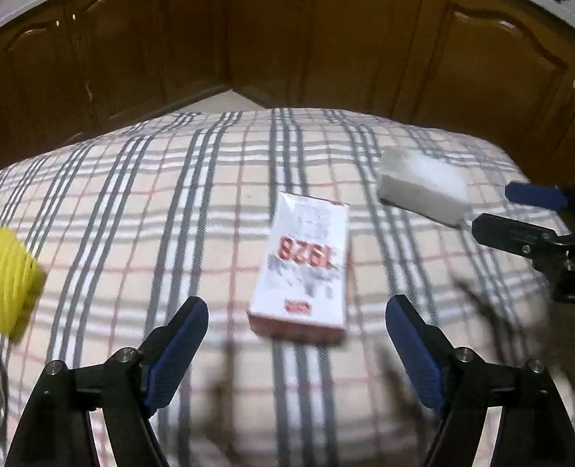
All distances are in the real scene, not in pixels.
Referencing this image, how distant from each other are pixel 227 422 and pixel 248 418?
12mm

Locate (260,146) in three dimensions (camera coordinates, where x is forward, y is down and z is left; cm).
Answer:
(25.3, -8.2, 2.6)

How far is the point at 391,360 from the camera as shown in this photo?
14.7cm

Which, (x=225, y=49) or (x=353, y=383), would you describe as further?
(x=225, y=49)

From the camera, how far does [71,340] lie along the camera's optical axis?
0.445 feet

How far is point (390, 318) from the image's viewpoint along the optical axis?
11.0 centimetres

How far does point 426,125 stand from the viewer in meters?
0.682

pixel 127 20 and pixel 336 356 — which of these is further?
pixel 127 20

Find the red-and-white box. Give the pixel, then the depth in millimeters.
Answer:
[302,265], 152 millimeters

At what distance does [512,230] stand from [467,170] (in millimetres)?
167

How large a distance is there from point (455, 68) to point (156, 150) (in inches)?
27.12

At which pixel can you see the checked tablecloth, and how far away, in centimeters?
(136,199), 21.2 centimeters

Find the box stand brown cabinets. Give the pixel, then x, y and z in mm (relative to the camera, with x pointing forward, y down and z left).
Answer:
(307, 28), at (762, -696, -64)

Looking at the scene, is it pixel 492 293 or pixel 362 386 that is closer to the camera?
pixel 362 386

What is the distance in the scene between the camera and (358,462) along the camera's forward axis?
0.110 m

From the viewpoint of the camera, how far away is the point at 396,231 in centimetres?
20.5

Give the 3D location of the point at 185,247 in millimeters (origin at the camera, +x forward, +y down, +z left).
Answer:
(187, 10, 71)

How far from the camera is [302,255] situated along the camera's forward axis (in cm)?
15.6

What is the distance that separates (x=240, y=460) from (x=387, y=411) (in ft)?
0.280

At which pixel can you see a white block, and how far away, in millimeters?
(421, 188), 196 millimeters

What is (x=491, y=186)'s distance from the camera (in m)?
0.238
